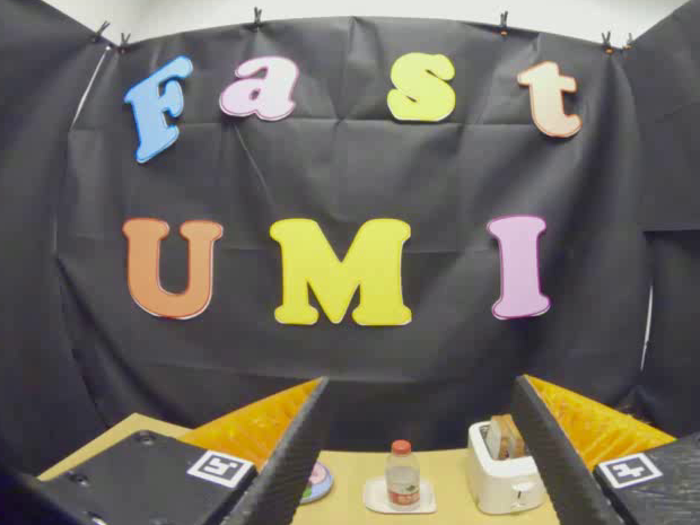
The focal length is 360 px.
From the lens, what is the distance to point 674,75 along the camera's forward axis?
20.71 inches

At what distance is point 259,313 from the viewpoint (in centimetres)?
91.8

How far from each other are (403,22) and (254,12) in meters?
0.524

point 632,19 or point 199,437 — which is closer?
point 199,437

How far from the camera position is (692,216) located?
1.852 ft

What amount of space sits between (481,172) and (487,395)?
68.4cm

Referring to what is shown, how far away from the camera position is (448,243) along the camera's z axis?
2.888 ft

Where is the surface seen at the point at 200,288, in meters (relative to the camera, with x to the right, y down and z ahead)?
(-0.410, 0.089, 0.928)

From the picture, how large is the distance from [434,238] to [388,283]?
0.171 metres

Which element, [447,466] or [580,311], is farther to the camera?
[580,311]

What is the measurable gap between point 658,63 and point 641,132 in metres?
0.258

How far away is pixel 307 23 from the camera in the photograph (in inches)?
35.47

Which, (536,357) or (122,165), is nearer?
(536,357)

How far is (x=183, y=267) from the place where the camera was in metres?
0.931

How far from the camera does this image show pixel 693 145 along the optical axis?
52.6 cm

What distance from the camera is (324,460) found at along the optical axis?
76.6 centimetres

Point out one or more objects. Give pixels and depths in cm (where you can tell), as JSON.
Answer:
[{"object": "bottle", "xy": [402, 472], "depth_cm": 49.7}, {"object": "square black-and-white marker tag", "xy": [219, 466]}]

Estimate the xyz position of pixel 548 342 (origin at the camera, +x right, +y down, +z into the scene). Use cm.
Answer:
(51.1, 26.2, 84.9)
